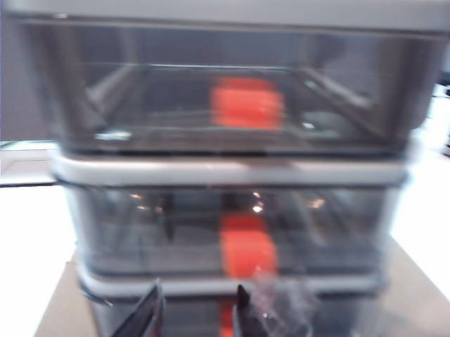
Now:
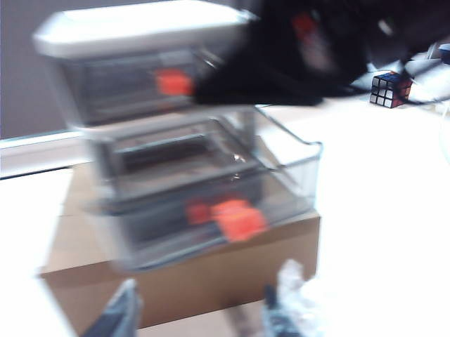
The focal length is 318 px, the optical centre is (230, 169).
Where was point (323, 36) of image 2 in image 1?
moved
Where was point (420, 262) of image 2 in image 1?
out of view
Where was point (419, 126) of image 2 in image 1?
out of view
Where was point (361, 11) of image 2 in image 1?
moved
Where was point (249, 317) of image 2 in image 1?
out of view
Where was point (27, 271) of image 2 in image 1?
[4, 317]
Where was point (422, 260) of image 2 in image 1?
out of view
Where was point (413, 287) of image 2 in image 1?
out of view
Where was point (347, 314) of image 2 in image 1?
out of view
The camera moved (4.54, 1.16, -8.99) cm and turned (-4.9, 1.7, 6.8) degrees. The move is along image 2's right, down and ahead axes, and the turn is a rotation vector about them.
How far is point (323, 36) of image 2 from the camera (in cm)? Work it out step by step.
In image 1: it moved, so can't triangulate
Estimated depth ≈ 15.9 cm
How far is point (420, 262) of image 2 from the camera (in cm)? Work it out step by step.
In image 1: out of view, so can't triangulate
Estimated depth ≈ 35.5 cm
